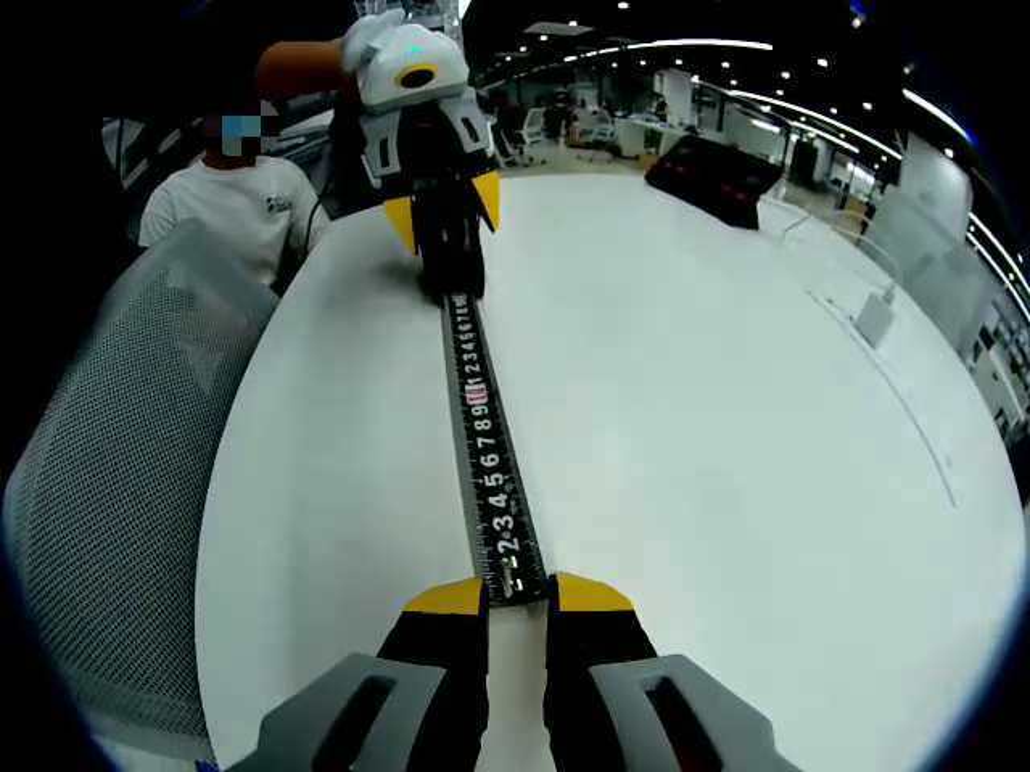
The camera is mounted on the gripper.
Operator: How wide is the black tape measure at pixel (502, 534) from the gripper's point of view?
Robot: about 25 mm
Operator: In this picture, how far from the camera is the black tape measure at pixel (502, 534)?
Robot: about 129 mm
